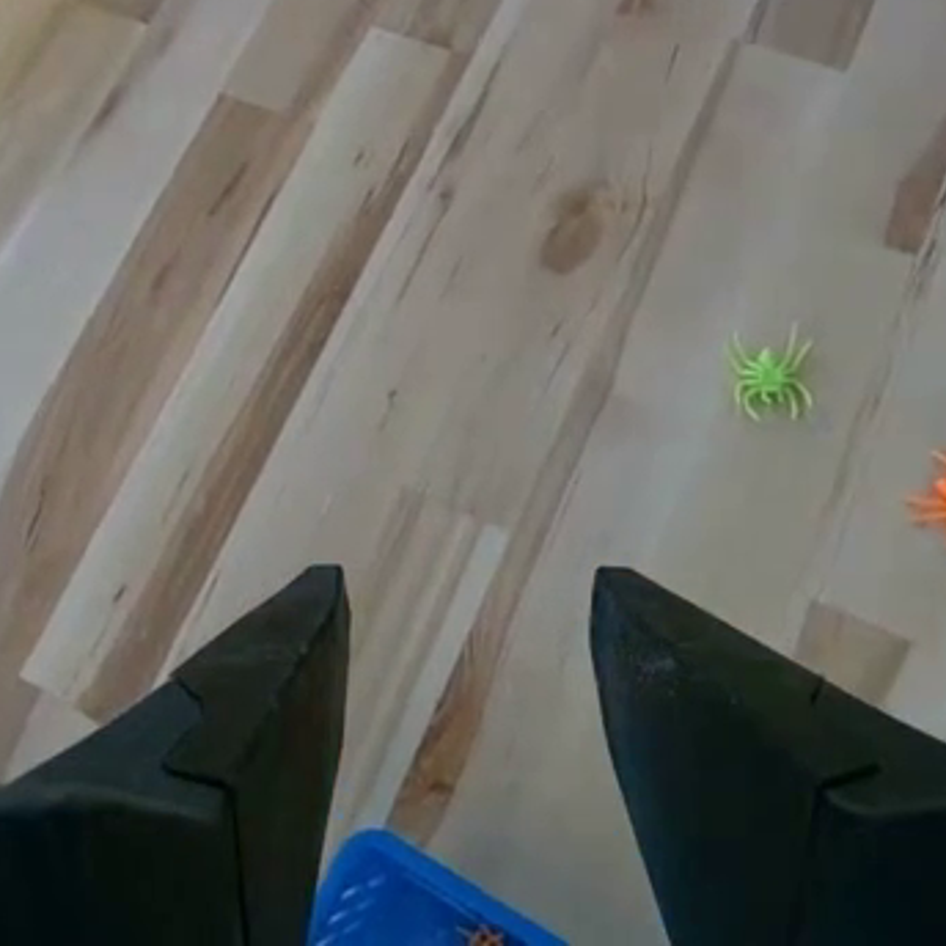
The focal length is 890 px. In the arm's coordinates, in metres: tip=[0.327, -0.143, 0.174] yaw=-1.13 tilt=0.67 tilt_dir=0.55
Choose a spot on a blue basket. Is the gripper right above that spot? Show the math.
Blue basket: at (397, 900)
Where the gripper would land: (486, 696)
Offset right in the picture ≈ -0.029 m
Offset up in the picture ≈ -0.058 m
Picture right, in the arm's axes = (cos(yaw), sin(yaw)) = (cos(-1.13), sin(-1.13)) = (0.427, -0.904)
Picture up, in the arm's axes = (-sin(yaw), cos(yaw)) = (0.904, 0.427)
Move = offset right × picture right + offset up × picture up = -0.029 × (0.427, -0.904) + (-0.058) × (0.904, 0.427) = (-0.065, 0.001) m
New position = tip + move = (0.327, -0.143) + (-0.065, 0.001) = (0.262, -0.142) m
Length of the move = √((-0.065)² + 0.001²) = 0.065 m
Lined up (within 0.02 m)? 0.065 ≥ 0.02, so no
